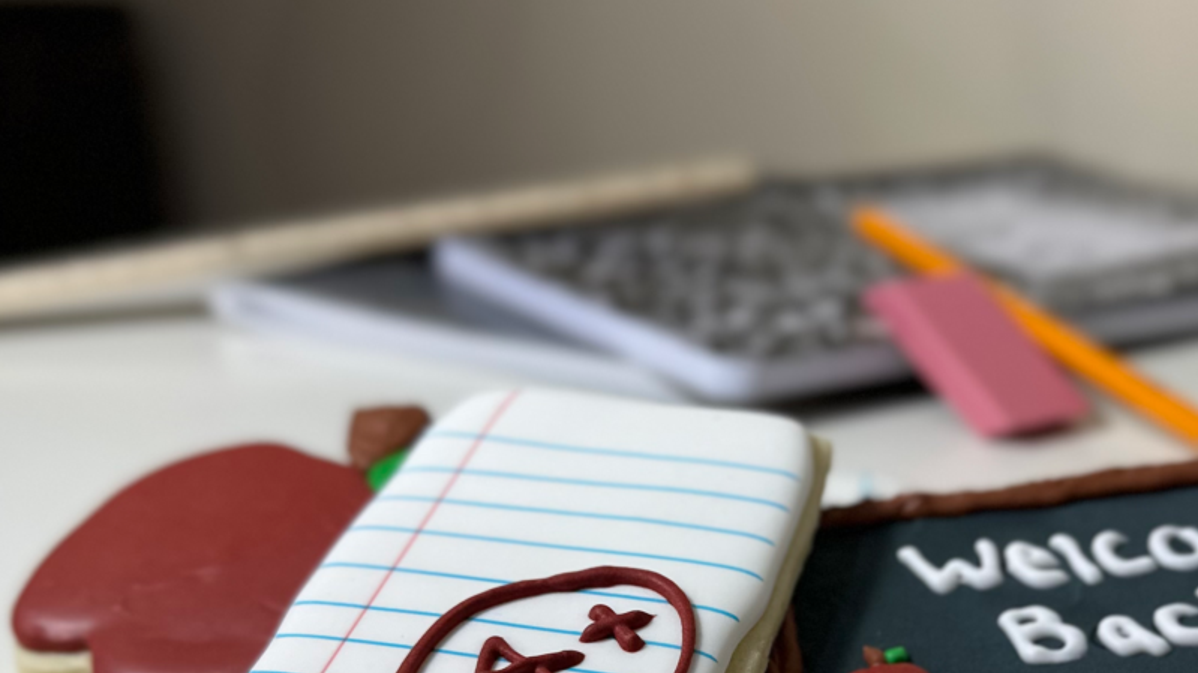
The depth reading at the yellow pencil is 45.9 centimetres.
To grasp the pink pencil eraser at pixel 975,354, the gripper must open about 2.2 centimetres.
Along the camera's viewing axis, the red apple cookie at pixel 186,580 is 32.7 centimetres out.
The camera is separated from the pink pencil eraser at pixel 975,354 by 44.4 centimetres.
